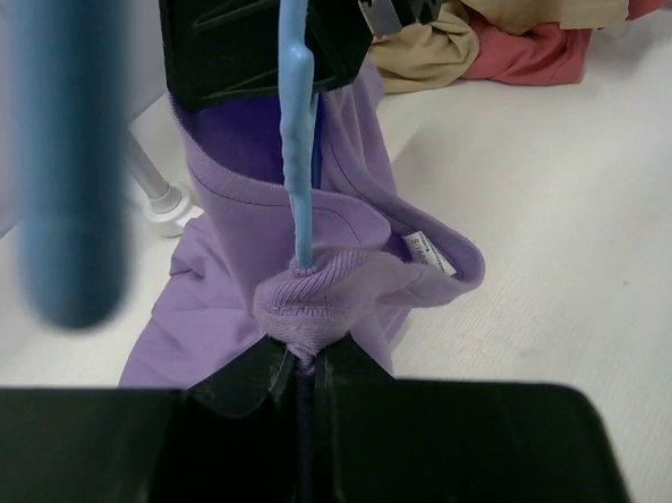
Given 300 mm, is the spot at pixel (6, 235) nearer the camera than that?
Nope.
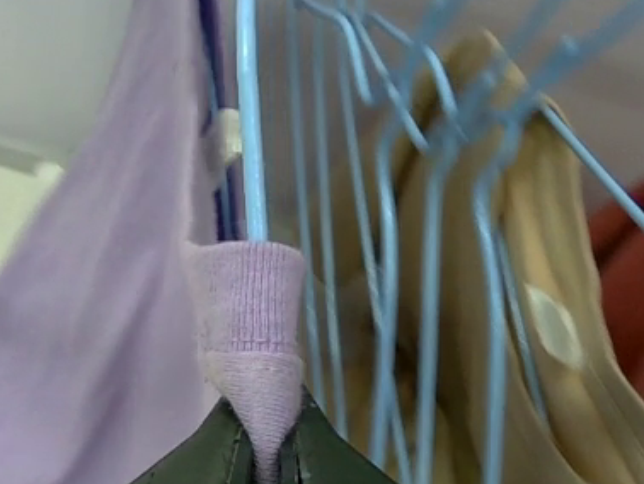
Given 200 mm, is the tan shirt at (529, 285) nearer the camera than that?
Nope.
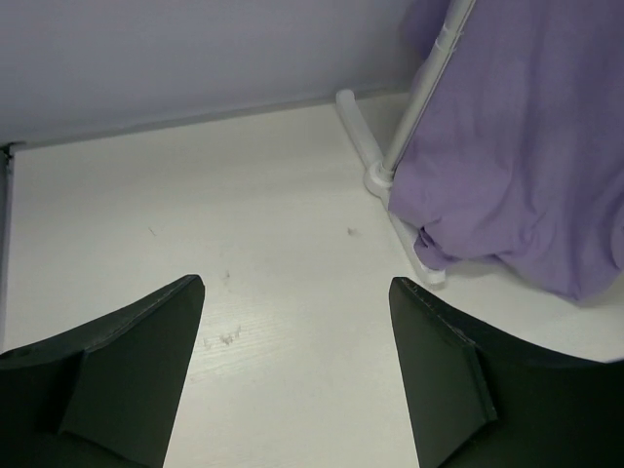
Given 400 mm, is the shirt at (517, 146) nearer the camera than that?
Nope.
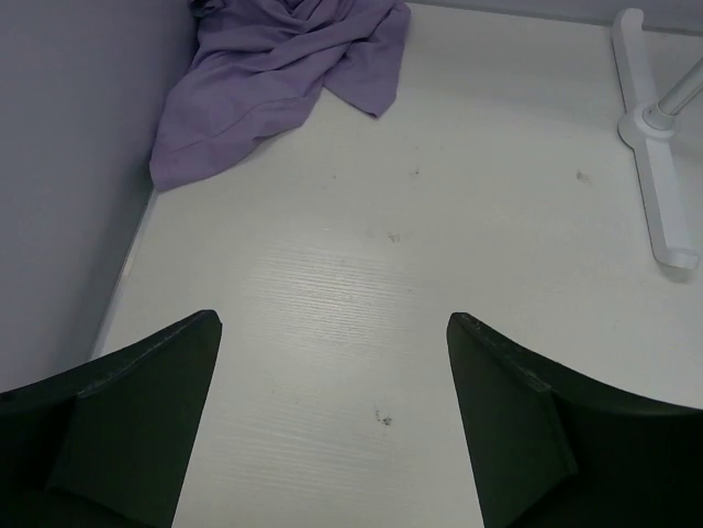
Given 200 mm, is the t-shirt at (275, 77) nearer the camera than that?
Nope.
